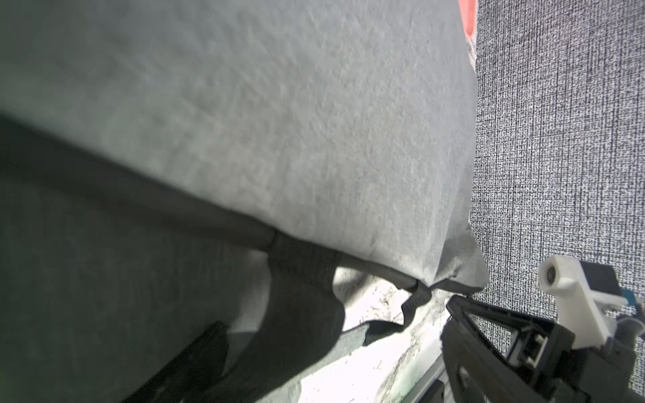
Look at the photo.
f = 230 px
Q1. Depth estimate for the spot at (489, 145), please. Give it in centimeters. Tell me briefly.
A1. Depth: 47.8 centimetres.

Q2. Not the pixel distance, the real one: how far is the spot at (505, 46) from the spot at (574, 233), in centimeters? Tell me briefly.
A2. About 36.0 centimetres.

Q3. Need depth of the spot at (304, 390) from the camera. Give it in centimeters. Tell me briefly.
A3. 15.6 centimetres or so.

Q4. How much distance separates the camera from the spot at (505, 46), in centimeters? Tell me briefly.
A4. Close to 45.7 centimetres.

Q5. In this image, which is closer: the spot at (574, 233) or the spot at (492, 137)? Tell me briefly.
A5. Looks like the spot at (574, 233).

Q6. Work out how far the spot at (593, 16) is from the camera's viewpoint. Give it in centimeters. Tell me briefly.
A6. 37.3 centimetres from the camera.

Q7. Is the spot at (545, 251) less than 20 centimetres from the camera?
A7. No.

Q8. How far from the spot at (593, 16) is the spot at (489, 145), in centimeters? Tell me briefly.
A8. Roughly 22.7 centimetres.

